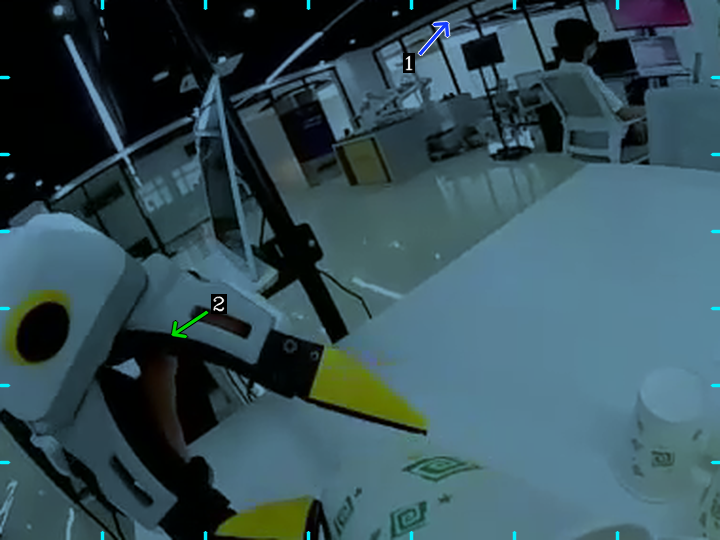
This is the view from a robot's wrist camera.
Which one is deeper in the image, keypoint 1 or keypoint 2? keypoint 1
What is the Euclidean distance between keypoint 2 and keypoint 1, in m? 5.896
